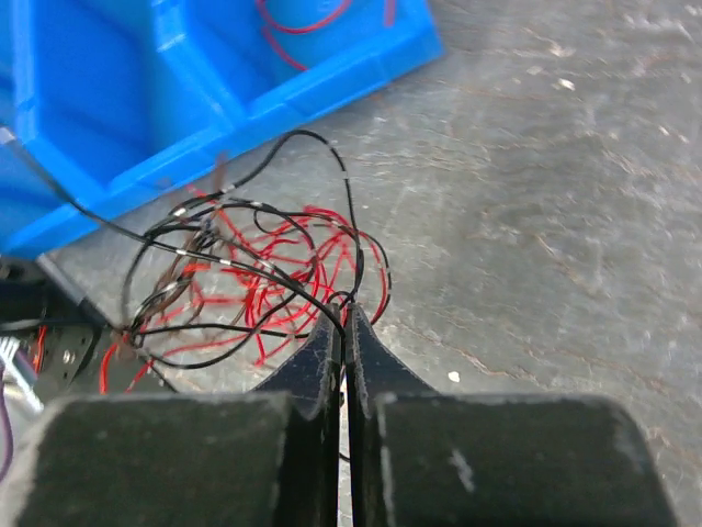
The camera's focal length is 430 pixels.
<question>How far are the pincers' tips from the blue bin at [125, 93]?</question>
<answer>Looks like 38.8 centimeters.</answer>
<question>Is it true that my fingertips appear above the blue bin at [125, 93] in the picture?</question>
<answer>No.</answer>
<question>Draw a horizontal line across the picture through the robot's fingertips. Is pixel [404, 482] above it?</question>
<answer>No.</answer>
